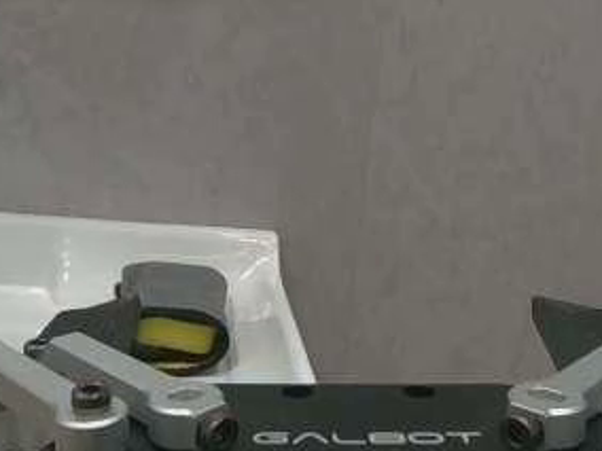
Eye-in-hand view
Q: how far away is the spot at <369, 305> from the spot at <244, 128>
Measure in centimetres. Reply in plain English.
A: Looks like 24.4 cm.
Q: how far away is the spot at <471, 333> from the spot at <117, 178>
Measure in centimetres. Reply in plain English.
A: Looks like 43.1 cm.
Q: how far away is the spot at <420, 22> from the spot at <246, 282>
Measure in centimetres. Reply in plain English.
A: Looks like 32.7 cm.
